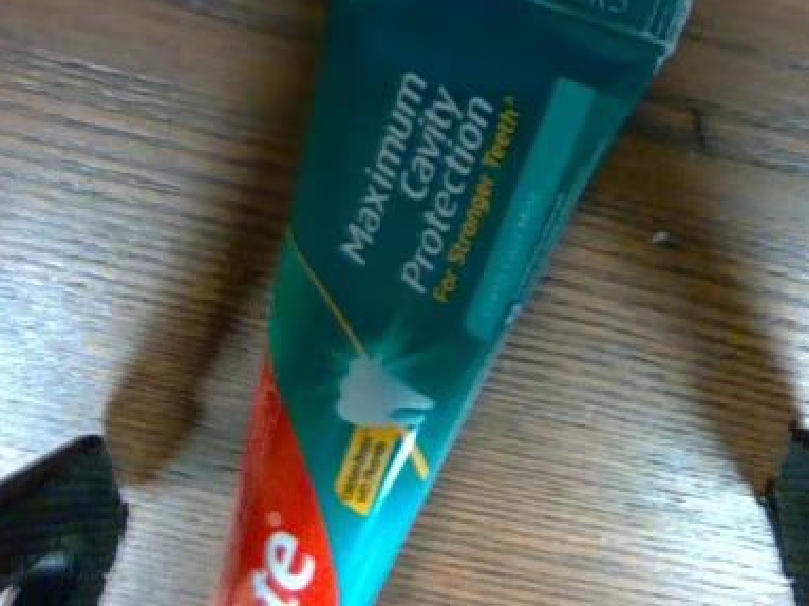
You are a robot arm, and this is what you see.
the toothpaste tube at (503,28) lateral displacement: 0.6 centimetres right
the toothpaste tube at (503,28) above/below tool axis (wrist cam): 6.1 centimetres up
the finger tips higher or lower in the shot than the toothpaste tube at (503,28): lower
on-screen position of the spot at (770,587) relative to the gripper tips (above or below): below
